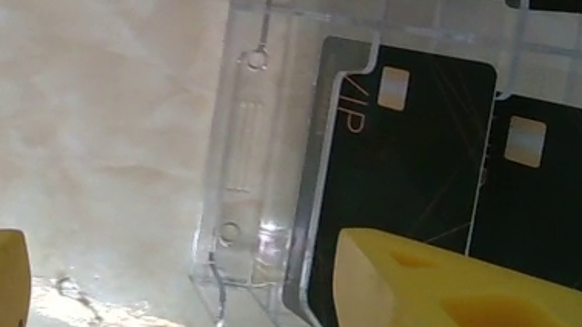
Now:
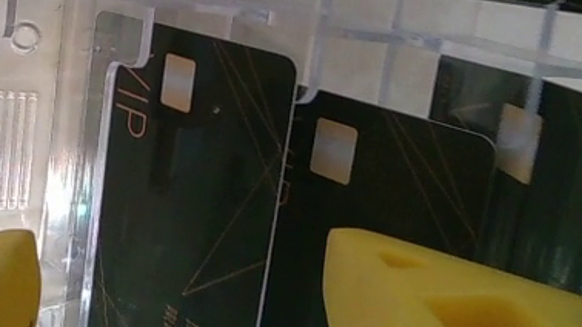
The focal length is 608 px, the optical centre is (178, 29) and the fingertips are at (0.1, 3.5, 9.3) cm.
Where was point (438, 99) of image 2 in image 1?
out of view
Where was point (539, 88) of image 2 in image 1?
out of view
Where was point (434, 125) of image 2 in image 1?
out of view
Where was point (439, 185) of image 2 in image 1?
out of view
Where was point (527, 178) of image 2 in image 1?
out of view
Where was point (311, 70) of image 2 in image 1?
[505, 78]
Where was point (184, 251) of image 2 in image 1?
[396, 221]
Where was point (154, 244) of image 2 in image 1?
[367, 218]
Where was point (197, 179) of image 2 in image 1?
[409, 163]
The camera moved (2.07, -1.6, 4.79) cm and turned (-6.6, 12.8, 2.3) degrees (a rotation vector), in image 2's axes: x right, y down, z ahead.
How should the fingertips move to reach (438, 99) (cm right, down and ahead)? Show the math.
Same point in image 1: out of view, so can't triangulate
Depth: about 10.7 cm
Right of the camera = (x - centre x) * depth / focal length = (438 - 178) * 10.7 / 608 = 4.6 cm
Down from the camera = (y - centre y) * depth / focal length = (99 - 29) * 10.7 / 608 = 1.2 cm
From the fingertips = (right, down, depth) - fingertips = (4.6, 1.2, 10.7) - (0.1, 3.5, 9.3) = (4.5, -2.3, 1.4) cm
Between the fingers? no
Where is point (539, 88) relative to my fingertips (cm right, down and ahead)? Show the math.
Same point in image 1: out of view, so can't triangulate
Depth: about 9.5 cm
Right of the camera = (x - centre x) * depth / focal length = (539 - 178) * 9.5 / 608 = 5.6 cm
Down from the camera = (y - centre y) * depth / focal length = (88 - 29) * 9.5 / 608 = 0.9 cm
From the fingertips = (right, down, depth) - fingertips = (5.6, 0.9, 9.5) - (0.1, 3.5, 9.3) = (5.5, -2.6, 0.2) cm
Between the fingers? no
